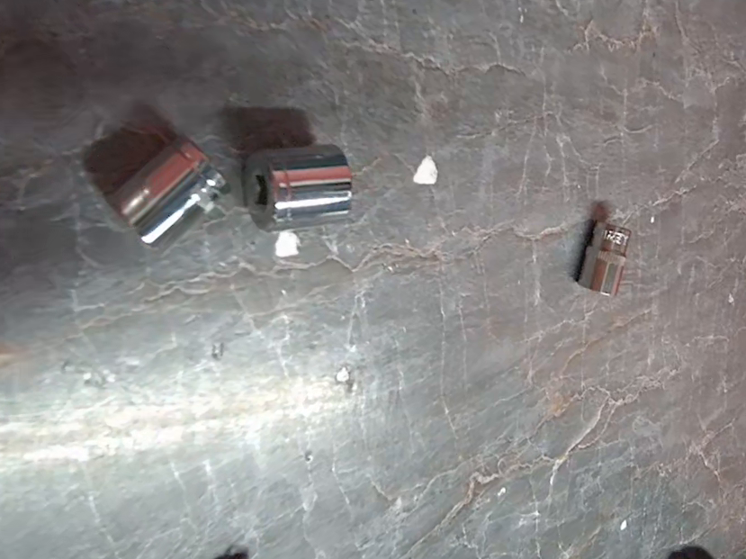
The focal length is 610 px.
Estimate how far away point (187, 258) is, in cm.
15.0
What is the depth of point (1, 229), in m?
0.126
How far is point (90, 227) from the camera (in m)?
0.136
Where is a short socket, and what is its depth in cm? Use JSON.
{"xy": [162, 202], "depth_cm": 13.0}
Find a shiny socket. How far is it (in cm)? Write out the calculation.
Position in the image: (294, 179)
Edge pixels: (244, 193), (353, 182)
Apparent span = sqrt((353 - 244)**2 + (193 - 182)**2) = 110 px
True span ~ 2.7 cm
Depth = focal length * true span / apparent span = 610 * 2.7 / 110 = 15.0 cm
